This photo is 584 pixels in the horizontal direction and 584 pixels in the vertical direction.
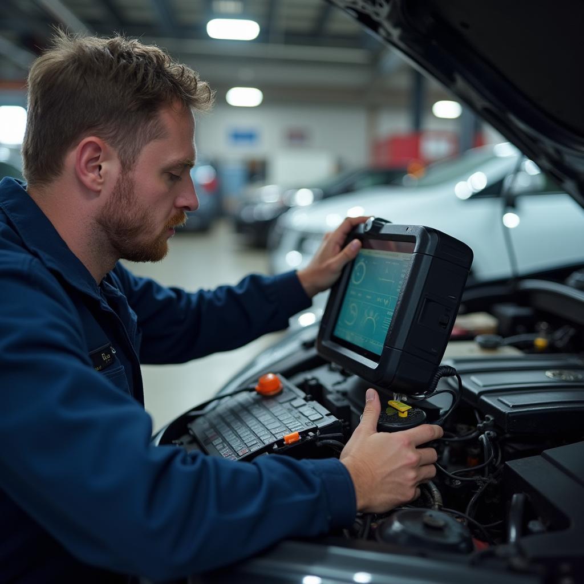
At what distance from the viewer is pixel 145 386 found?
130 inches

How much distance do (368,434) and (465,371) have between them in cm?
45

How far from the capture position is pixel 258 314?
149cm

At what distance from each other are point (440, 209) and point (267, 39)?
8502 millimetres

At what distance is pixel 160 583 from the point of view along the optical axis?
714 mm

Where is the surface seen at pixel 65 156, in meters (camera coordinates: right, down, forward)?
(-0.41, -0.24, 0.98)

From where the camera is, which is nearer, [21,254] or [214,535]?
[214,535]

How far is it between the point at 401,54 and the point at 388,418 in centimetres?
91

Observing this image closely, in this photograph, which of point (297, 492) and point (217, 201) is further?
point (217, 201)

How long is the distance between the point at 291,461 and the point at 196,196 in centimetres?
58

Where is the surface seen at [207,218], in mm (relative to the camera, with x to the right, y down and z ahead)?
(-1670, -1466, 10805)

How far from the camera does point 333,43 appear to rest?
10789 mm

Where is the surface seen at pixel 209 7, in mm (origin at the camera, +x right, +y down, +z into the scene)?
(-1282, -4433, 8469)

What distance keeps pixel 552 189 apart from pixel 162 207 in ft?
9.45

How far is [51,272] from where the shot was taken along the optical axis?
0.91 m

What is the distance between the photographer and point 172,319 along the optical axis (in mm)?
1455

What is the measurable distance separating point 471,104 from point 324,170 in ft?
37.2

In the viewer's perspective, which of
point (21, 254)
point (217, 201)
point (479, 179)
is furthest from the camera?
point (217, 201)

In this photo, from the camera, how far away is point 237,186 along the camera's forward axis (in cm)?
1532

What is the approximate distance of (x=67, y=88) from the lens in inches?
38.6

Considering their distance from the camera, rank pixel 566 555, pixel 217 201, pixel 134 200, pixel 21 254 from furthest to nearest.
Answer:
pixel 217 201 → pixel 134 200 → pixel 21 254 → pixel 566 555

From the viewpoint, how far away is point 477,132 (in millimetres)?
8383
